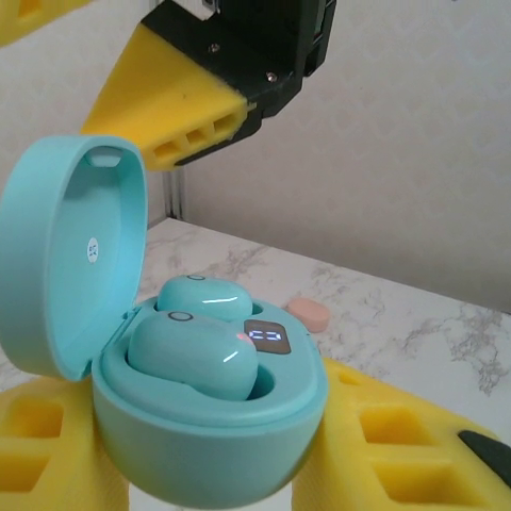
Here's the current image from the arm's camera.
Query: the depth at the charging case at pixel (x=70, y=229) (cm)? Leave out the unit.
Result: 7.2
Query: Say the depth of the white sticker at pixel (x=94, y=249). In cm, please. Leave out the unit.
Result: 8.2
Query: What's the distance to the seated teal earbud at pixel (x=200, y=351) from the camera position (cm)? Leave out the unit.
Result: 6.1
